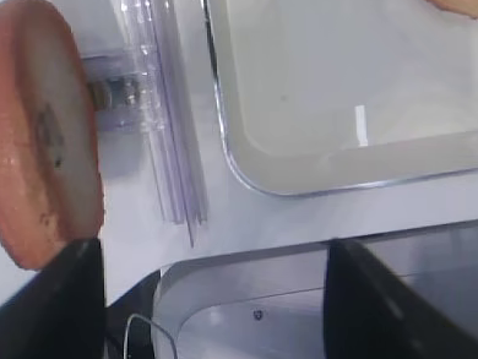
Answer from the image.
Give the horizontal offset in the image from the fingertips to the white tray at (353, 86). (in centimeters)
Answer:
6.4 cm to the right.
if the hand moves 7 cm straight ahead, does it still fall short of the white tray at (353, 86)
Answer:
Yes.
